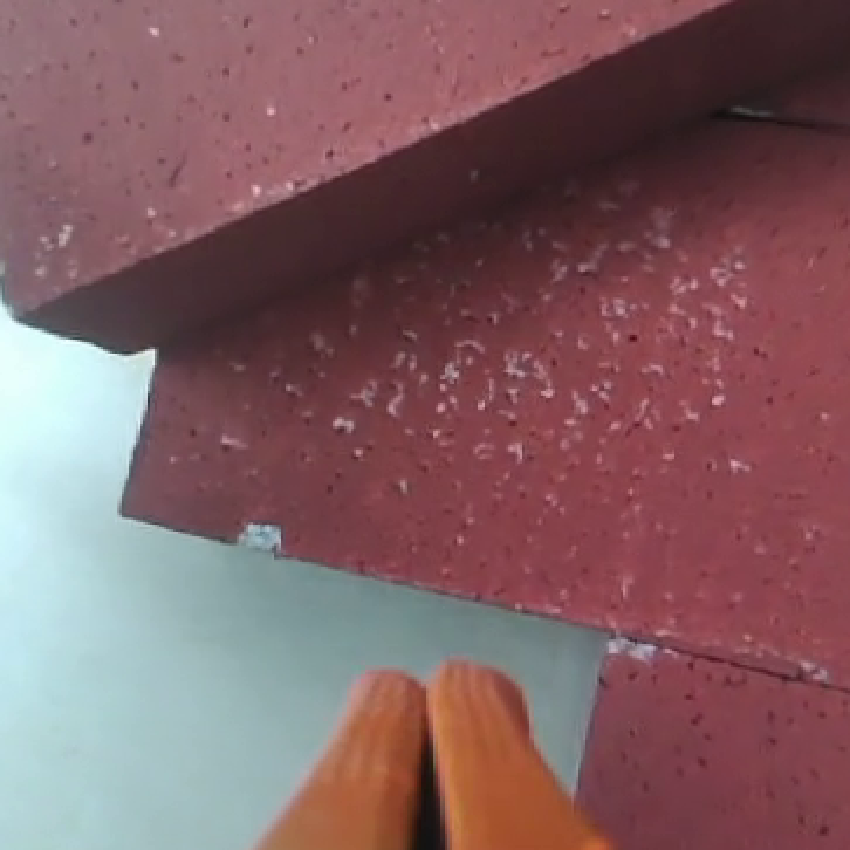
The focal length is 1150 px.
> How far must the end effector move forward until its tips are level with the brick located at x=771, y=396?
14.1 cm
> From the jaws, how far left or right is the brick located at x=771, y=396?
right: 7.6 cm
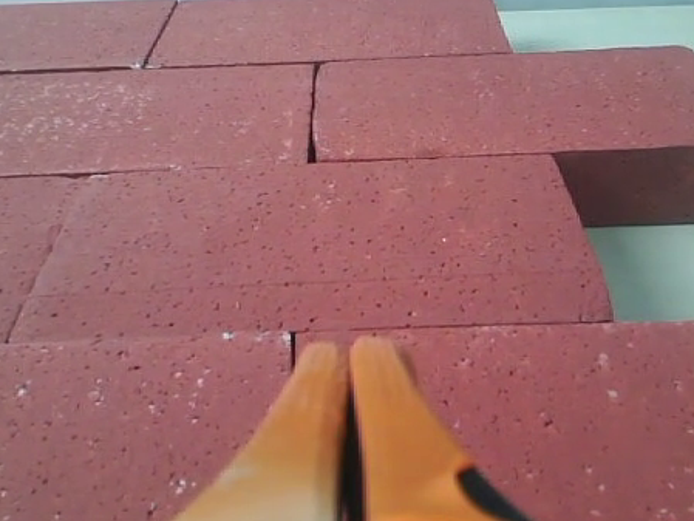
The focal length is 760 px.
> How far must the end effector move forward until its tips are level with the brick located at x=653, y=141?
27.7 cm
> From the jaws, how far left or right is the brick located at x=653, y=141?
right: 15.7 cm
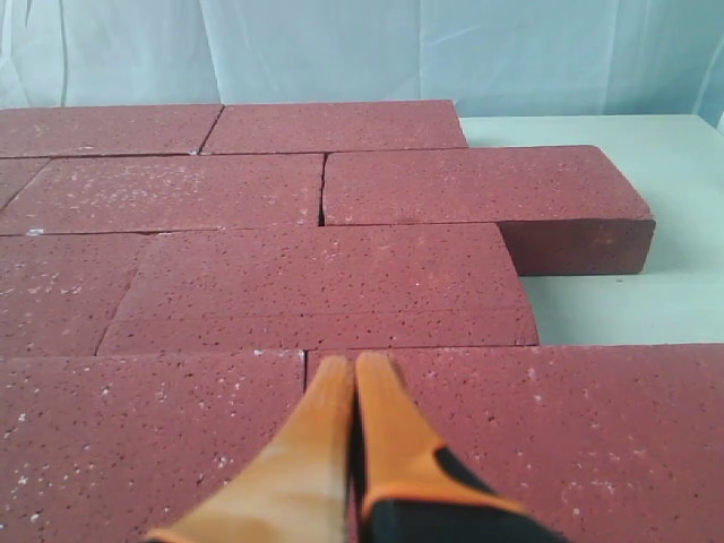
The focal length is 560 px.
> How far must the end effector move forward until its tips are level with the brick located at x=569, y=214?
27.9 cm
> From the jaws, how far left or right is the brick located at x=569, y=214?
right: 15.3 cm
